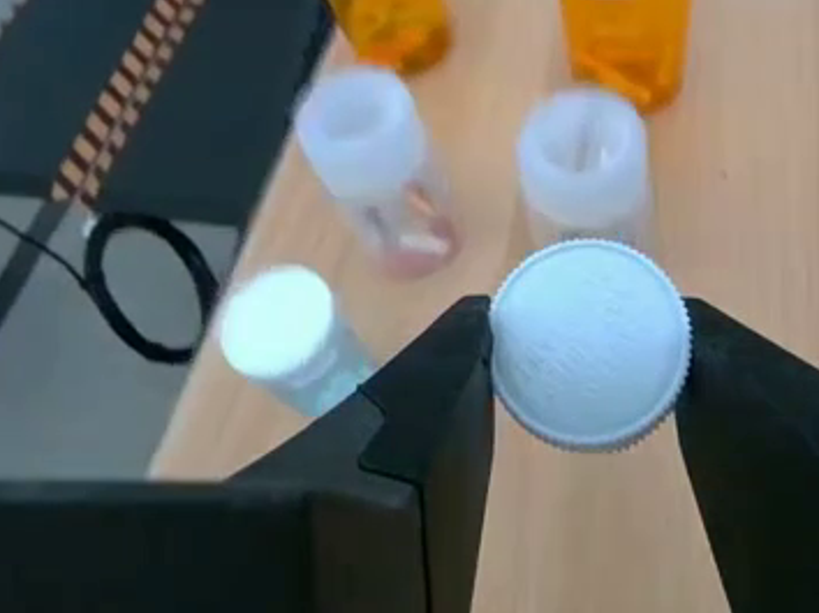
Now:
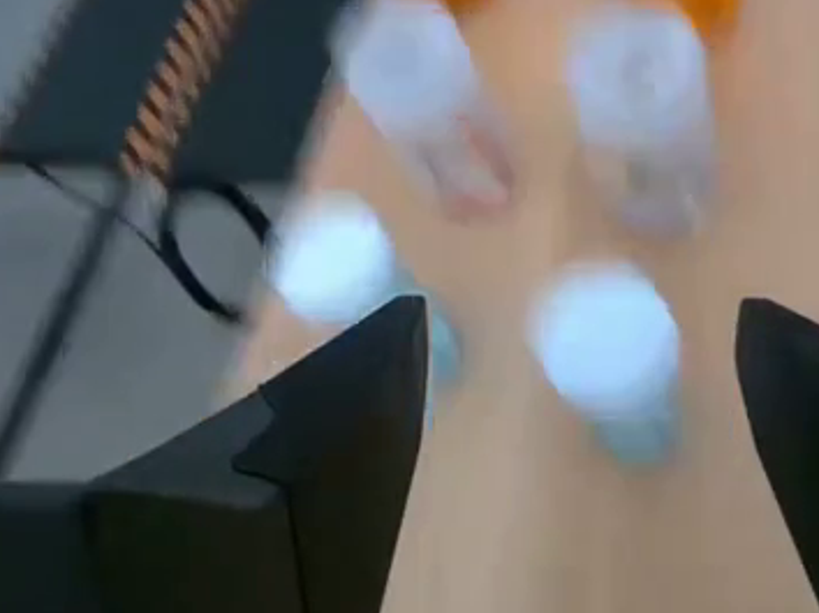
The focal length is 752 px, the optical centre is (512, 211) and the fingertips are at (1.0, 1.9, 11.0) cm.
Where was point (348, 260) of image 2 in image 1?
[291, 315]
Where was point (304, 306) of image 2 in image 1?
[243, 359]
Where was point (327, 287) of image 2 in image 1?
[268, 341]
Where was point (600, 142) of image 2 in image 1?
[543, 211]
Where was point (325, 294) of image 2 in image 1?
[265, 348]
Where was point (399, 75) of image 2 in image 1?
[351, 140]
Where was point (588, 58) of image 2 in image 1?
[535, 132]
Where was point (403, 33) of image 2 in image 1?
[358, 97]
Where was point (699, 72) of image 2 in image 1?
[641, 151]
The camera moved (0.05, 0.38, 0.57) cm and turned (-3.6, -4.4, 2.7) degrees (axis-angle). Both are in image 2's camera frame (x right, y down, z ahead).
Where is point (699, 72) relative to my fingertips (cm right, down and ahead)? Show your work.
Match in image 1: (641, 151)
Lens distortion: small
Without the rotation = (641, 151) rotated by (3.6, 4.4, -2.7) degrees = (698, 94)
Disparity in y = 94 - 72 = 22 px
Pixels from centre = 94 - 211 = -117 px
Depth = (focal length * move down - pixels from centre * move ahead) / disparity = (752 * 0.38 - (-117) * 0.57) / 22 = (285.76 - (-66.69)) / 22 = 352.45 / 22 = 16.0 cm
Right of the camera = (x - centre x) * depth / focal length = (699 - 512) * 16.0 / 752 = 4.0 cm
Down from the camera = (y - centre y) * depth / focal length = (72 - 211) * 16.0 / 752 = -3.0 cm
From the fingertips = (right, down, depth) - fingertips = (4.0, -3.0, 16.0) - (1.0, 1.9, 11.0) = (3.0, -4.9, 5.0) cm
Between the fingers? no
